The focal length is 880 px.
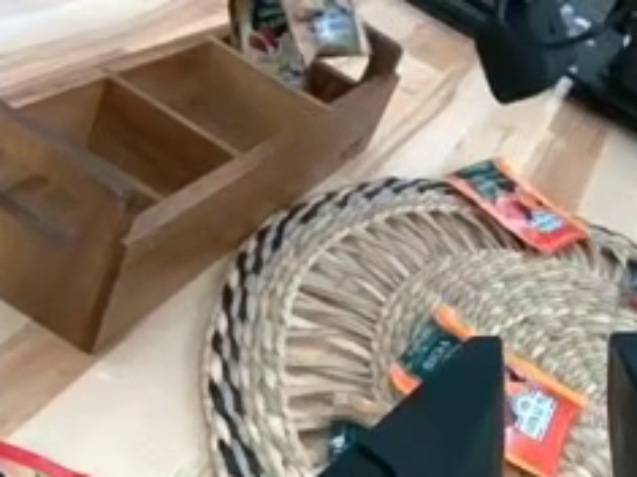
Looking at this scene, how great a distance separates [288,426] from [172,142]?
12.8cm

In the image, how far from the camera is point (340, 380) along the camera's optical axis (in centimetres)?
33.6

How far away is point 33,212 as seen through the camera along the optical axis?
0.977 ft

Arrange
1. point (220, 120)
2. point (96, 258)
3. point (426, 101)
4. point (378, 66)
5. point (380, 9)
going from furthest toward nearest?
point (380, 9)
point (426, 101)
point (378, 66)
point (220, 120)
point (96, 258)

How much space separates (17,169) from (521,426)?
0.203 m

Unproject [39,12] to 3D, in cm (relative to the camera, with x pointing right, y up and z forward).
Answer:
(-14.2, 11.8, 48.9)

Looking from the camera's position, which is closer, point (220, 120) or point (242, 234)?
point (242, 234)

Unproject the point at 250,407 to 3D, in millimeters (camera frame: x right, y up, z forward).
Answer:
(-22, -58, 311)

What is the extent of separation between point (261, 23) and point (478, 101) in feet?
0.774

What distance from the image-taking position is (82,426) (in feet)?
0.947

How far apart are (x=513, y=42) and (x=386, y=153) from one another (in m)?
0.150

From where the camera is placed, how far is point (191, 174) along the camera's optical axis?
1.209ft

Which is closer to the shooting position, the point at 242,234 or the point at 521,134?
the point at 242,234

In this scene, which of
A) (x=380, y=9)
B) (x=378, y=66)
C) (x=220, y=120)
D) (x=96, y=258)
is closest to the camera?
(x=96, y=258)

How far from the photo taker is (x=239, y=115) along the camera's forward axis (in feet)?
1.404

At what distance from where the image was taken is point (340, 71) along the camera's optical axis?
1.596 ft

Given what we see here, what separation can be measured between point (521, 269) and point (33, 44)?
10.49 inches

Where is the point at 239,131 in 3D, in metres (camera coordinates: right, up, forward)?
(-0.035, 0.051, 0.430)

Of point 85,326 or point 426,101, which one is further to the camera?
point 426,101

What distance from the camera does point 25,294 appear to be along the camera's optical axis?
313mm

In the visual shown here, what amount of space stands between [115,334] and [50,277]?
0.030 metres

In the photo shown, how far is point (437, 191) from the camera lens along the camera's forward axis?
47.9 cm

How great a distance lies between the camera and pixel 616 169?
2.044 ft
